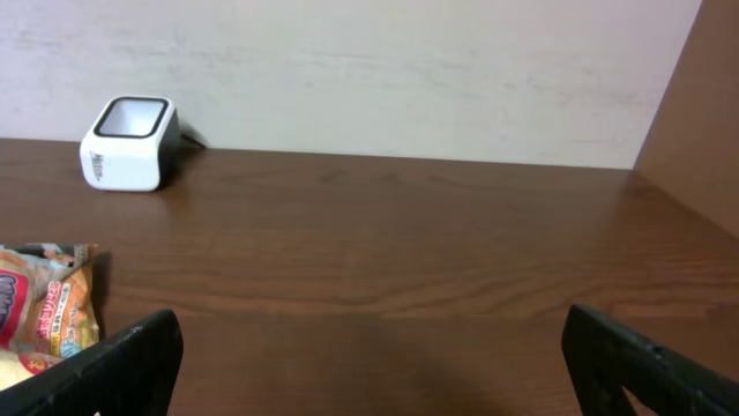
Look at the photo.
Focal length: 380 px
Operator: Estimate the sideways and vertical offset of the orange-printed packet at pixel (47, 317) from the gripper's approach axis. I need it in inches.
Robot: 8.7 in left / 4.1 in down
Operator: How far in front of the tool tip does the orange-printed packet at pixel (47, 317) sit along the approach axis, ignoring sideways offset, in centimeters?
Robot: approximately 12.8 cm
